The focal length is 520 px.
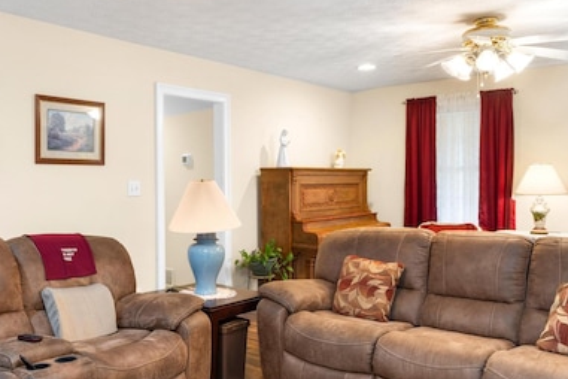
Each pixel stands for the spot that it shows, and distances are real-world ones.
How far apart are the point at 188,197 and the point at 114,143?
102 centimetres

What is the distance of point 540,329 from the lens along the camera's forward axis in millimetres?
2950

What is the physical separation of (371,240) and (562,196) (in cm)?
294

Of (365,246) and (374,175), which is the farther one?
(374,175)

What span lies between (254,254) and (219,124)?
1343mm

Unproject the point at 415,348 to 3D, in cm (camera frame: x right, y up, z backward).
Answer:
(66, -82, -283)

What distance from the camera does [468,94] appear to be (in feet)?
19.8

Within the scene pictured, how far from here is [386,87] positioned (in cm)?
655

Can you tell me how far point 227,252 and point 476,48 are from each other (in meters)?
2.76

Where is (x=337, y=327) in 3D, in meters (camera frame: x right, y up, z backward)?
(0.30, -0.79, -3.10)

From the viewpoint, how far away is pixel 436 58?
16.8ft

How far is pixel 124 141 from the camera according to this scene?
13.3 feet

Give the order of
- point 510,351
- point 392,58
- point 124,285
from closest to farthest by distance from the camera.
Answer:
point 510,351 → point 124,285 → point 392,58

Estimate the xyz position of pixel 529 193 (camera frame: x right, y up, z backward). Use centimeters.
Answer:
(224, -3, -517)

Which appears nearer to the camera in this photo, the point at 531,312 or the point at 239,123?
the point at 531,312

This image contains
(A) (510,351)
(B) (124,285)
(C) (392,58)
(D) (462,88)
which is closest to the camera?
(A) (510,351)

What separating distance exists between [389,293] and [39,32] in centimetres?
291

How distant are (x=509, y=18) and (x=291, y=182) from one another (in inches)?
91.6

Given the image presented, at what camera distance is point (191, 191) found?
3.37 meters

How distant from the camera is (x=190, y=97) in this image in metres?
4.69

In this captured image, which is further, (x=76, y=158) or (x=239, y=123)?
(x=239, y=123)

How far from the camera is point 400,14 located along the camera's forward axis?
11.9 ft

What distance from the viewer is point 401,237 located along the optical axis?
3.57 meters
